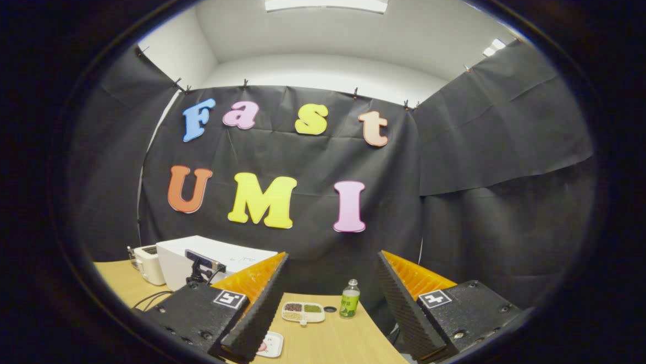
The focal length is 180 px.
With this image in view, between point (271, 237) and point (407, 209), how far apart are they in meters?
0.744

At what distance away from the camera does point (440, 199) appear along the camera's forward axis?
0.750 meters

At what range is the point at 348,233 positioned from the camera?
0.840 m

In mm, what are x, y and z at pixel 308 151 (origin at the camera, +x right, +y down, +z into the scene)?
(-77, -183, 922)

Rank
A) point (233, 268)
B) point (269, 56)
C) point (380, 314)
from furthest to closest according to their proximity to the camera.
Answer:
point (269, 56), point (380, 314), point (233, 268)

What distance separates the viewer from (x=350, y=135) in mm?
957

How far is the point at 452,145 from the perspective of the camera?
688 mm

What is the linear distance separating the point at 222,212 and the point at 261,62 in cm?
171.2

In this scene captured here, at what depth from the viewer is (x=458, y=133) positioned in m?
0.637

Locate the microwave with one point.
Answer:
(216, 253)

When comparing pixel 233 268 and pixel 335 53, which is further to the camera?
pixel 335 53

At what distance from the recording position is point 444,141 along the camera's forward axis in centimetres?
74.6

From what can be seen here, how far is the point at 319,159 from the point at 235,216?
550 millimetres

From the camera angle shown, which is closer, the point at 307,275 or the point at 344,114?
the point at 307,275

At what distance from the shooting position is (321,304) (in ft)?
1.842

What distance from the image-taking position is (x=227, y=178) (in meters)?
0.828

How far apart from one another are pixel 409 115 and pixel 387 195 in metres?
0.662

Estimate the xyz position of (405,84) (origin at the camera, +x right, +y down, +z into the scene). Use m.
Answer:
(0.861, -1.175, 1.434)
